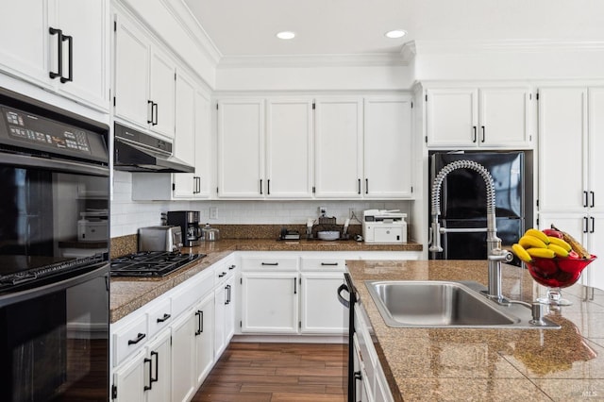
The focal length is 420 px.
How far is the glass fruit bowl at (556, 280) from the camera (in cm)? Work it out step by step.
Opposite edges: (525, 263), (591, 263)
Actual span ≈ 23.6 cm
Span in the image = 591 - 525 = 66 px
Depth = focal length × actual span / span in the image = 420 × 23.6 / 66 = 150.2 cm
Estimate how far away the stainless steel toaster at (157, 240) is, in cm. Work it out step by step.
Opposite edges: (137, 238), (182, 238)
Actual span ≈ 33.1 cm
Span in the image = 182 - 137 = 45 px
Depth = focal length × actual span / span in the image = 420 × 33.1 / 45 = 308.9 cm
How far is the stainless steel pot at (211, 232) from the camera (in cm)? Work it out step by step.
Opposite edges: (201, 232), (219, 232)
Actual span ≈ 17.6 cm
Span in the image = 219 - 201 = 18 px
Depth = focal length × actual span / span in the image = 420 × 17.6 / 18 = 410.7 cm
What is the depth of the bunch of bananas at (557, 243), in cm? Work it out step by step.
Opposite edges: (512, 251), (585, 248)
Actual span ≈ 25.8 cm
Span in the image = √((585 - 512)² + (251 - 248)²) = 73 px
Depth = focal length × actual span / span in the image = 420 × 25.8 / 73 = 148.4 cm
